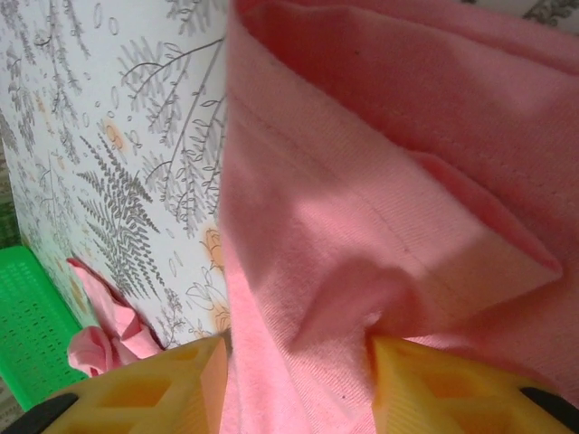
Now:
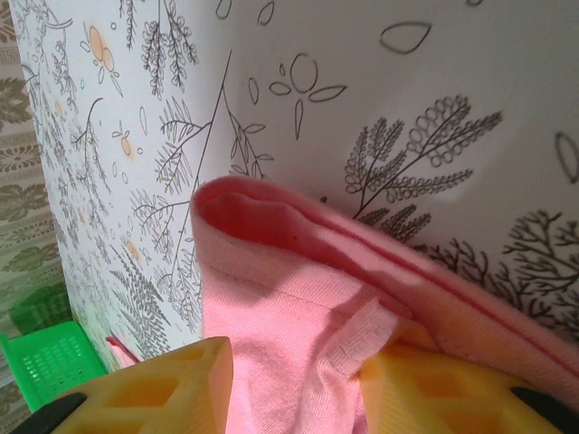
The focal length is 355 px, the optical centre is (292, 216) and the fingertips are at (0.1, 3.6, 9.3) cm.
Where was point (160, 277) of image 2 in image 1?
[153, 168]
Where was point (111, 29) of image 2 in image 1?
out of view
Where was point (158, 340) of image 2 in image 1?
[138, 254]
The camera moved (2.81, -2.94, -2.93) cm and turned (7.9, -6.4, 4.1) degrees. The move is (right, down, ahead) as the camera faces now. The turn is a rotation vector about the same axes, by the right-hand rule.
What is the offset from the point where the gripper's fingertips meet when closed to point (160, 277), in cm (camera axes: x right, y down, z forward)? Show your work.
Match in image 1: (153, 168)
Lens distortion: small
Corrected for the turn = (153, 168) rotated by (-7.9, 6.4, -4.1) degrees = (197, 226)
Disparity in y = 226 − 277 = -51 px
Pixels from centre = 226 − 216 = 10 px
Depth = (focal length × move down − pixels from centre × move ahead) ÷ disparity = (355 × (-2.94) − 10 × (-2.93)) ÷ (-51) = (-1043.7 − (-29.3)) ÷ (-51) = -1014.4 ÷ (-51) = 19.9 cm
Right of the camera = (x − centre x) × depth ÷ focal length = (160 − 292) × 19.9 ÷ 355 = -7.4 cm
Down from the camera = (y − centre y) × depth ÷ focal length = (277 − 216) × 19.9 ÷ 355 = 3.4 cm
From the fingertips = (right, down, depth) − fingertips = (-7.4, 3.4, 19.9) − (0.1, 3.6, 9.3) = (-7.5, -0.2, 10.6) cm
Would the fingertips close on that exact spot? no
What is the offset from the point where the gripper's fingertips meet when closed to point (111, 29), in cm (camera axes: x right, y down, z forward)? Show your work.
Match in image 1: out of view, so can't triangulate
Estimated depth ≈ 13.0 cm
Right of the camera ≈ -6.7 cm
Down from the camera ≈ -7.0 cm
From the fingertips = (right, down, depth) − fingertips = (-6.7, -7.0, 13.0) − (0.1, 3.6, 9.3) = (-6.8, -10.6, 3.7) cm
Would the fingertips close on that exact spot? no
